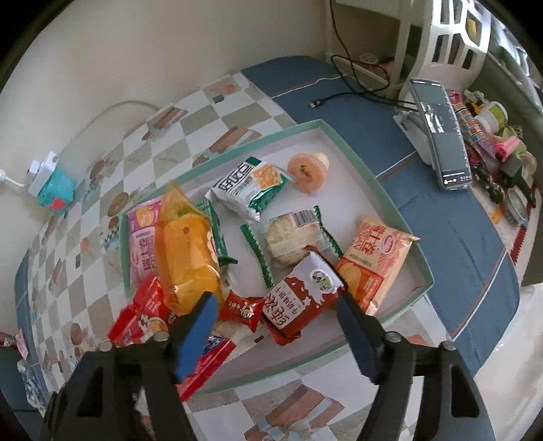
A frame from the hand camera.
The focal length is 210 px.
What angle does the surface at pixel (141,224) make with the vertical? 80 deg.
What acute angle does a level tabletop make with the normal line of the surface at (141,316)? 83 deg.
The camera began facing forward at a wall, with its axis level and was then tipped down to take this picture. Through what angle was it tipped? 65 deg.
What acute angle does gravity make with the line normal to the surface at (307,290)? 24 deg.
